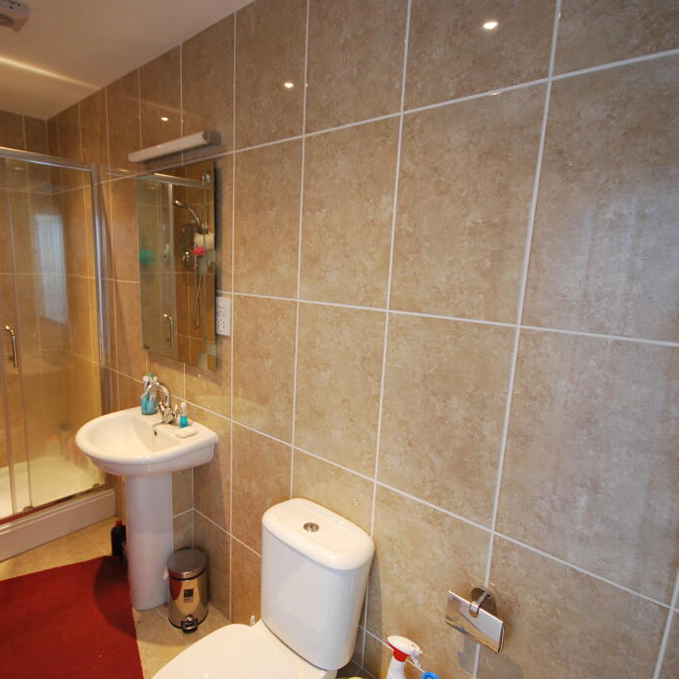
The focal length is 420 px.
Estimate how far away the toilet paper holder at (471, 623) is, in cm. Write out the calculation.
Endpoints: (479, 587), (479, 644)
Physical span ≈ 14.3 cm
Span in the image = 644 - 587 = 57 px
Distance from the camera = focal length × physical span / span in the image = 420 × 14.3 / 57 = 105.4 cm
